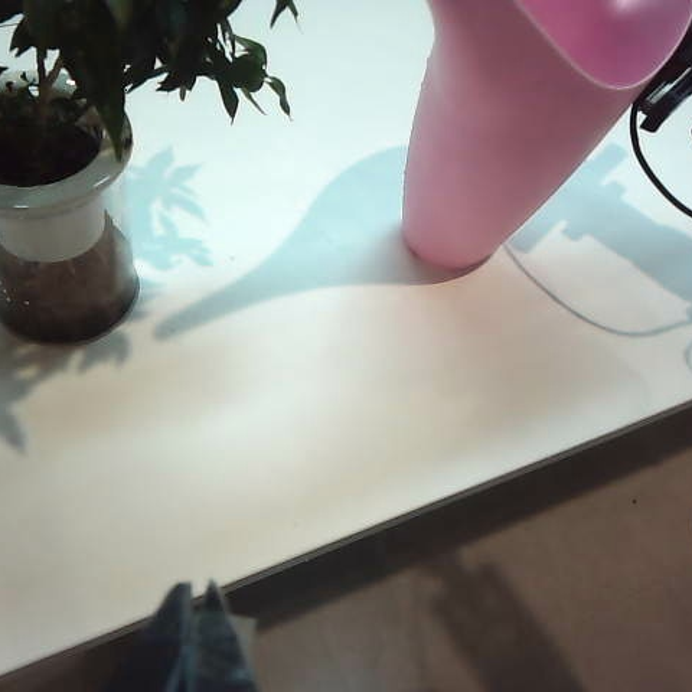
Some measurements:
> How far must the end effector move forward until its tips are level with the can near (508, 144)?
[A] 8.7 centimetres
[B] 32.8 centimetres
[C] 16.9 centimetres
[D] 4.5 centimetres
B
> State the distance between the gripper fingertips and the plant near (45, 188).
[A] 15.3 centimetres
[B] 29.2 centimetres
B
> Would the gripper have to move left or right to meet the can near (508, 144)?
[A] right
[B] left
A
